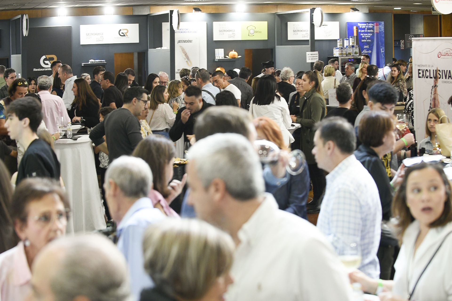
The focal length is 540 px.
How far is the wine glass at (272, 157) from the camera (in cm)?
219.9
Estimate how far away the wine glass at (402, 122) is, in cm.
477.3
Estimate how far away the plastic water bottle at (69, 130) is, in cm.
630.9
